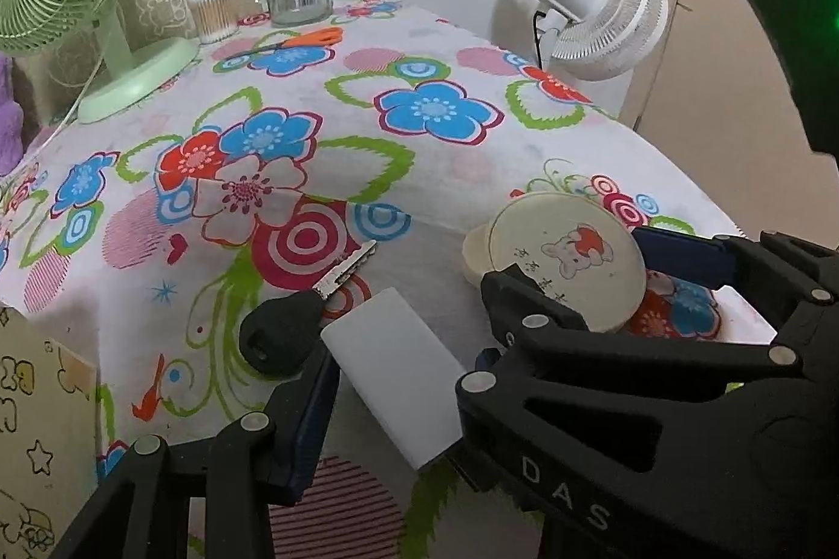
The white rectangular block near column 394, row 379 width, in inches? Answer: ~1.0 inches
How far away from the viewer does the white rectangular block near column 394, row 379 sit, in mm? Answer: ~90 millimetres
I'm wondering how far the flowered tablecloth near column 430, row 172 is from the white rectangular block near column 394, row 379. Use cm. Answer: ~13.0 centimetres
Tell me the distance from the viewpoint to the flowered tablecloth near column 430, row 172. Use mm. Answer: ~194 millimetres
